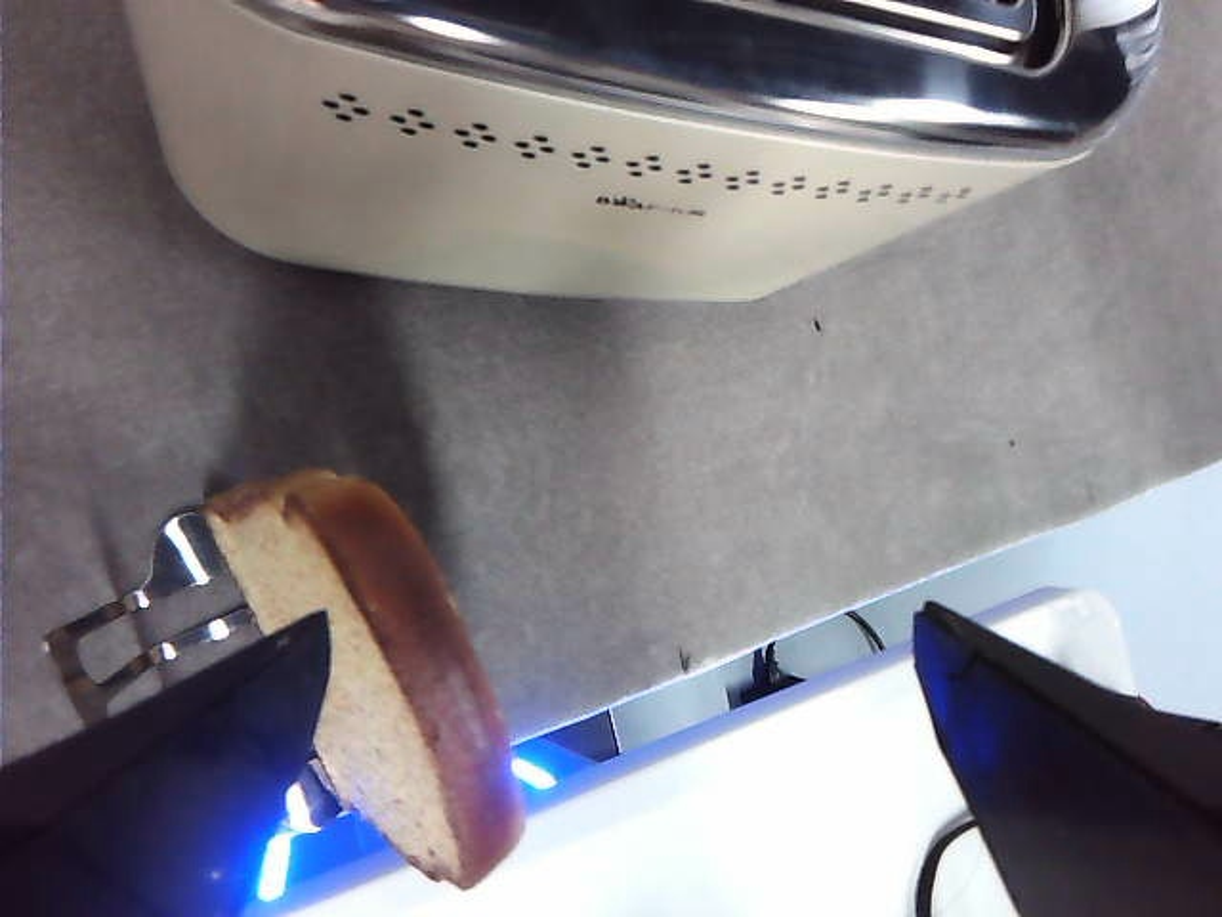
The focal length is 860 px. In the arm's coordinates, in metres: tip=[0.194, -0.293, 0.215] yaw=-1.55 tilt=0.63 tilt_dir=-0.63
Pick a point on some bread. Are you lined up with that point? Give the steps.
Bread: at (413, 744)
Going straight down, the gripper lands at: (402, 599)
Error right in the picture ≈ -0.035 m
Error up in the picture ≈ -0.009 m
Picture right, in the arm's axes = (cos(yaw), sin(yaw)) = (cos(-1.55), sin(-1.55)) = (0.021, -1.000)
Picture up, in the arm's axes = (-sin(yaw), cos(yaw)) = (1.000, 0.021)
Move = error right * picture right + error up * picture up = -0.035 * (0.021, -1.000) + (-0.009) * (1.000, 0.021) = (-0.010, 0.035) m
Goal = tip + move = (0.194, -0.293) + (-0.010, 0.035) = (0.184, -0.258) m
Distance to move = sqrt((-0.010)^2 + 0.035^2) = 0.036 m
Lined up (within 0.02 m)? 0.036 >= 0.02, so no
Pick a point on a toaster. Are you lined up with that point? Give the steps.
Toaster: at (566, 148)
Going straight down, the gripper lands at: (402, 599)
Error right in the picture ≈ 0.009 m
Error up in the picture ≈ 0.104 m
Picture right, in the arm's axes = (cos(yaw), sin(yaw)) = (cos(-1.55), sin(-1.55)) = (0.021, -1.000)
Picture up, in the arm's axes = (-sin(yaw), cos(yaw)) = (1.000, 0.021)
Move = error right * picture right + error up * picture up = 0.009 * (0.021, -1.000) + 0.104 * (1.000, 0.021) = (0.104, -0.007) m
Goal = tip + move = (0.194, -0.293) + (0.104, -0.007) = (0.298, -0.300) m
Distance to move = sqrt(0.104^2 + (-0.007)^2) = 0.104 m
Lined up (within 0.02 m)? 0.104 >= 0.02, so no
